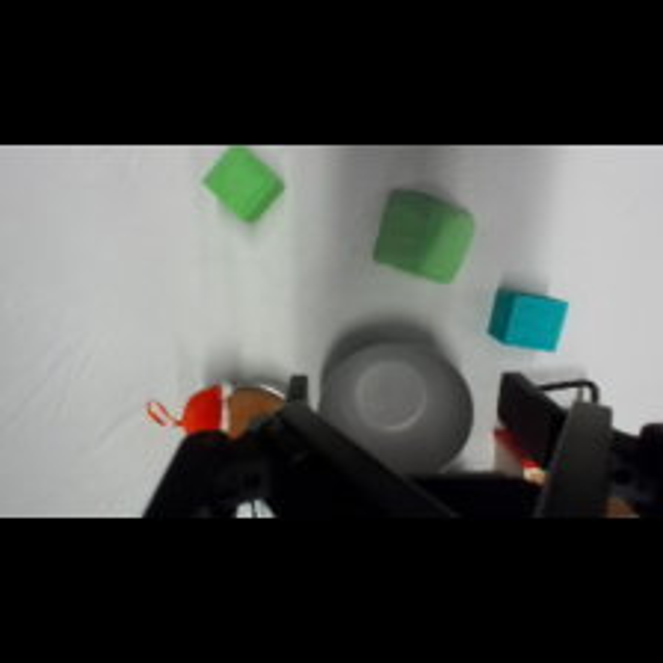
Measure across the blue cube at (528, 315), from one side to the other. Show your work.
Actual size: about 6.0 cm
Opposite edges: (522, 348), (533, 293)
Size in pixels = sqrt((533 - 522)^2 + (348 - 293)^2) = 56 px
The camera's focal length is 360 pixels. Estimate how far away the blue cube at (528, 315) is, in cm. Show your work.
Distance from the camera = focal length * actual size / size in pixels = 360 * 6.0 / 56 = 38.6 cm
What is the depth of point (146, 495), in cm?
50.8
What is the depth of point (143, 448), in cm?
49.0
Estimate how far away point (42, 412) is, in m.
0.483
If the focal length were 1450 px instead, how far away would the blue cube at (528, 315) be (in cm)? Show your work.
Distance from the camera = focal length * actual size / size in pixels = 1450 * 6.0 / 56 = 155.4 cm
